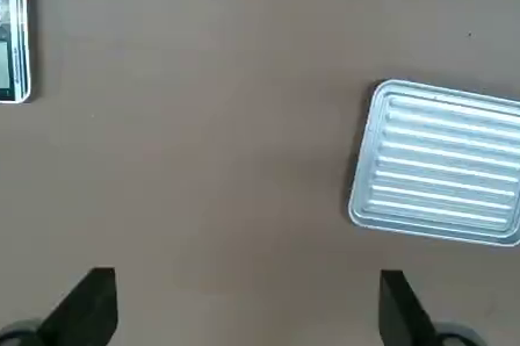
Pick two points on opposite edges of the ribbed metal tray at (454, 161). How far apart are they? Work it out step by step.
True span ≈ 20.0 cm
Edges: (440, 237), (467, 92)
Span in pixels = √((467 − 440)² + (237 − 92)²) = 147 px
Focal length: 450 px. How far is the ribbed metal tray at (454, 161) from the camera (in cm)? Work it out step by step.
Distance = focal length × true span ÷ span in pixels = 450 × 20.0 ÷ 147 = 61.2 cm
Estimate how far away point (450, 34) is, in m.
0.57
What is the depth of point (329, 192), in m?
0.60
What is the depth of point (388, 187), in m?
0.60
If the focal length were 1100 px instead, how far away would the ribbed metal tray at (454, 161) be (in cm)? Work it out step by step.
Distance = focal length × true span ÷ span in pixels = 1100 × 20.0 ÷ 147 = 149.7 cm
